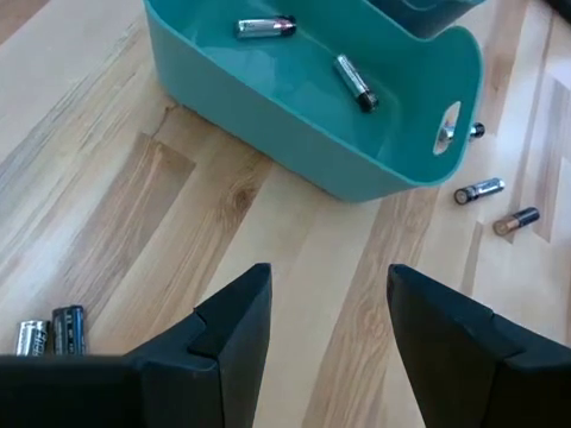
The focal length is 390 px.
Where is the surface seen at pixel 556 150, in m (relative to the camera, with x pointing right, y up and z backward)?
(0.303, 0.071, -0.421)

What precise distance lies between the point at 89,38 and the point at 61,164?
92 mm

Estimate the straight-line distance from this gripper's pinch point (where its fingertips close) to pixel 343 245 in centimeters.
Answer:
18.0

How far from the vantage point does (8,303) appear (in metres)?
0.203

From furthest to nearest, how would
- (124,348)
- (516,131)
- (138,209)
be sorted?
(516,131), (138,209), (124,348)

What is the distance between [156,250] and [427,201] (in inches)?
8.82

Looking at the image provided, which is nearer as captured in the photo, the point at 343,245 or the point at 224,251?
the point at 224,251

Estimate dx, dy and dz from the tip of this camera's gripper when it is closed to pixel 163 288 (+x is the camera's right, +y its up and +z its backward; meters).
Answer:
(-0.086, -0.024, -0.124)

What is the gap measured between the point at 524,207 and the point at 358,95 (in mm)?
207

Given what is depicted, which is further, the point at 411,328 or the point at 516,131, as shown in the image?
the point at 516,131

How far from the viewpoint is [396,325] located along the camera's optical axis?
0.096 m

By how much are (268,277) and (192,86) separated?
0.564 feet

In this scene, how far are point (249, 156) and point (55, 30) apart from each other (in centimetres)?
14.8

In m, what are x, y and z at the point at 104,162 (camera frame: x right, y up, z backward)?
(-0.112, 0.032, -0.241)

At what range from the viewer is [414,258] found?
0.307 m

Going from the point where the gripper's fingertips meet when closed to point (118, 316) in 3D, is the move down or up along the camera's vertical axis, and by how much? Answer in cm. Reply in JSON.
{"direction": "down", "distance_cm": 3.8}

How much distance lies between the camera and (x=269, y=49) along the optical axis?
0.308 metres

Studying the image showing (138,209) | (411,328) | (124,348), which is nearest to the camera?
(411,328)

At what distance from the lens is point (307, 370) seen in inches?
9.84

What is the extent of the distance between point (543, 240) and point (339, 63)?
0.864ft

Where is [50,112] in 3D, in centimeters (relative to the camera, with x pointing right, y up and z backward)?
(-14.3, 6.2, -23.8)

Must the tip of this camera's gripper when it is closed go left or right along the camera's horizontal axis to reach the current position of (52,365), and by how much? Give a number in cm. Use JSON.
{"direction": "left", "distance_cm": 3.5}

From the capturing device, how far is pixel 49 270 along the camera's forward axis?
0.214 metres

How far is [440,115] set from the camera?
279mm

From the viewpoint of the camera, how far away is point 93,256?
0.734 ft

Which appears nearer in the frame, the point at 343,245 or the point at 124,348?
the point at 124,348

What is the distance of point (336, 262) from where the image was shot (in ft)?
0.919
